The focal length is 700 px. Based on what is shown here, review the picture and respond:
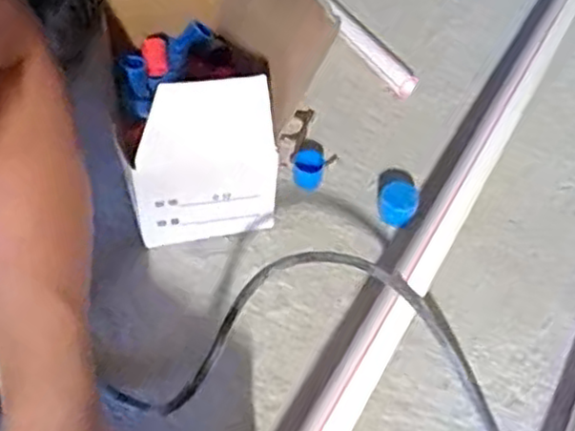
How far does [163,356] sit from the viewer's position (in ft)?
1.492

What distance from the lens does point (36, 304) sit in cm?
33.5

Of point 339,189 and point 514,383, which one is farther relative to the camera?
point 339,189

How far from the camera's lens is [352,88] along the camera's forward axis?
604 millimetres

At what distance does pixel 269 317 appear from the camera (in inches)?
18.47

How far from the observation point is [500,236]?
518mm

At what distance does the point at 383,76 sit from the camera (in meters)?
0.603

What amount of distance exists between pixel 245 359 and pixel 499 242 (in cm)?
20.6

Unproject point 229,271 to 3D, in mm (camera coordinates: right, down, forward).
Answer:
(-41, 39, 492)

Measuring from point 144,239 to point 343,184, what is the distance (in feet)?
0.529

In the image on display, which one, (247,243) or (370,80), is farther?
(370,80)

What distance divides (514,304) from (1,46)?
0.358 metres

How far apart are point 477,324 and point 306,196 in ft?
0.512

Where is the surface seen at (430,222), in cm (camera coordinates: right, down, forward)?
(10.5, 0.5, 51.4)

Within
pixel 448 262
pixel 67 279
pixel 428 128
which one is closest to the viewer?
pixel 67 279

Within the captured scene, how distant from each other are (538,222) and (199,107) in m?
0.273

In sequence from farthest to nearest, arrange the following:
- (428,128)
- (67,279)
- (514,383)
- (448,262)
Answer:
(428,128) > (448,262) > (514,383) > (67,279)

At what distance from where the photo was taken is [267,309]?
0.472 meters

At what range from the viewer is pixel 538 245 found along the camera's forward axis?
0.510m

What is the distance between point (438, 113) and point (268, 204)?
183 millimetres

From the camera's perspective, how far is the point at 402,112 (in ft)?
1.937

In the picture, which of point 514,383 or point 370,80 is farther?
point 370,80

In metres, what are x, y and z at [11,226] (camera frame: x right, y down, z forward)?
(-0.138, 0.005, 0.348)
